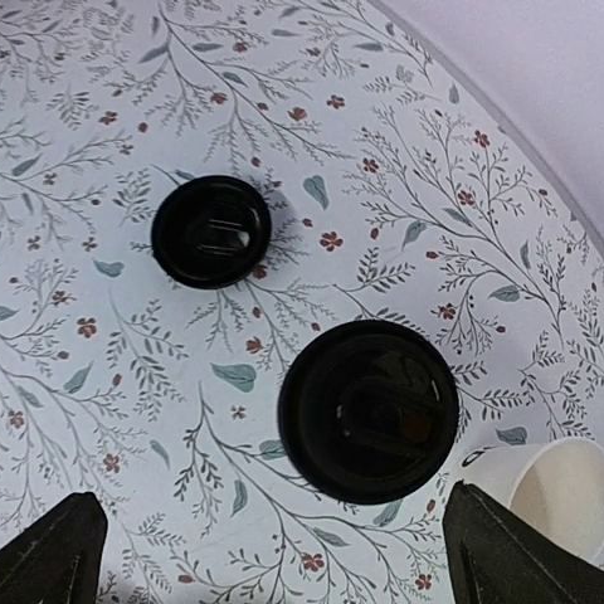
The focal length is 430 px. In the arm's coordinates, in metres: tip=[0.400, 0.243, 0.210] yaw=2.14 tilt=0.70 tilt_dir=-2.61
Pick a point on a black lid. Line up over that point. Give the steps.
Black lid: at (369, 408)
Going straight down, the gripper lands at: (264, 447)
Offset right in the picture ≈ 0.045 m
Offset up in the picture ≈ 0.026 m
Picture right, in the arm's axes = (cos(yaw), sin(yaw)) = (cos(2.14), sin(2.14)) = (-0.539, 0.842)
Picture up, in the arm's axes = (-sin(yaw), cos(yaw)) = (-0.842, -0.539)
Move = offset right × picture right + offset up × picture up = 0.045 × (-0.539, 0.842) + 0.026 × (-0.842, -0.539) = (-0.046, 0.024) m
Goal = tip + move = (0.400, 0.243) + (-0.046, 0.024) = (0.354, 0.267) m
Distance to move = √((-0.046)² + 0.024²) = 0.052 m
Lined up before moving (within 0.02 m)? 0.052 ≥ 0.02, so no
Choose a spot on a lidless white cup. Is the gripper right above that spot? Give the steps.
Lidless white cup: at (556, 485)
Going straight down, the gripper lands at: (264, 447)
Offset right in the picture ≈ 0.170 m
Offset up in the picture ≈ -0.033 m
Picture right, in the arm's axes = (cos(yaw), sin(yaw)) = (cos(2.14), sin(2.14)) = (-0.539, 0.842)
Picture up, in the arm's axes = (-sin(yaw), cos(yaw)) = (-0.842, -0.539)
Move = offset right × picture right + offset up × picture up = 0.170 × (-0.539, 0.842) + (-0.033) × (-0.842, -0.539) = (-0.064, 0.161) m
Goal = tip + move = (0.400, 0.243) + (-0.064, 0.161) = (0.336, 0.404) m
Distance to move = √((-0.064)² + 0.161²) = 0.173 m
Lined up (within 0.02 m)? 0.173 ≥ 0.02, so no
